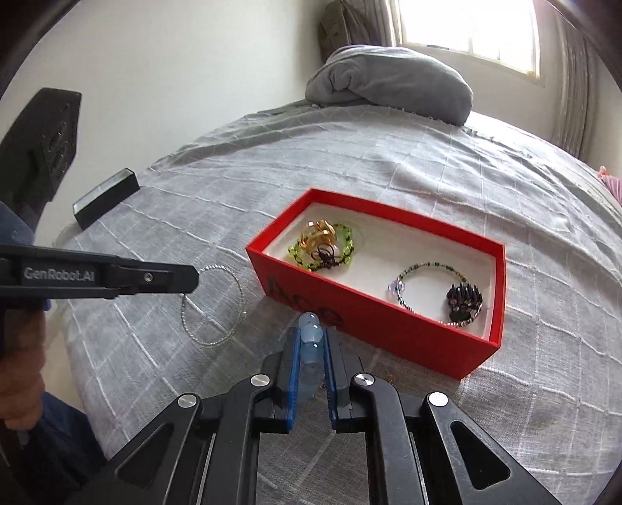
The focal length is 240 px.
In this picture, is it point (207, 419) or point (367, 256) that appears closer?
point (207, 419)

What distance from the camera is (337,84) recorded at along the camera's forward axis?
2.178ft

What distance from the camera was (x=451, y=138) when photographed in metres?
0.474

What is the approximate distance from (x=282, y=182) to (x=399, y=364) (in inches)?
11.88

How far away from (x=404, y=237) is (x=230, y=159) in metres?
0.435

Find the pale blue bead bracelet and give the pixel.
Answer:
(311, 330)

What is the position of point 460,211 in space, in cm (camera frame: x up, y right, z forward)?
(5.7, 19.1, 26.2)

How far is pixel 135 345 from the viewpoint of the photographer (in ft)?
0.582

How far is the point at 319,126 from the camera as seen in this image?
544 mm

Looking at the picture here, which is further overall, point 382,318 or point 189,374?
point 189,374

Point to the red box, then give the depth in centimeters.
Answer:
(373,322), 13.9 centimeters

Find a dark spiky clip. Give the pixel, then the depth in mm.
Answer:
(465,301), 121 mm

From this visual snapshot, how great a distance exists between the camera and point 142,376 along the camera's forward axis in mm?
153

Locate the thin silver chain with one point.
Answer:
(212, 303)

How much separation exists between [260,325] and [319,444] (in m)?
0.105

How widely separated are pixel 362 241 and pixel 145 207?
1.376 feet

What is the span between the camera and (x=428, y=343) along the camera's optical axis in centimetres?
12.1

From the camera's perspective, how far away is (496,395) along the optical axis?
0.111 m

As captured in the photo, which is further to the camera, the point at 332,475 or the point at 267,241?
the point at 267,241

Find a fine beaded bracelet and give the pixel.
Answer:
(428,287)

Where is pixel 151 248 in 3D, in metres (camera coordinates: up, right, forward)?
(0.011, -0.225, 0.285)

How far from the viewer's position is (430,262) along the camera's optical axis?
159 mm
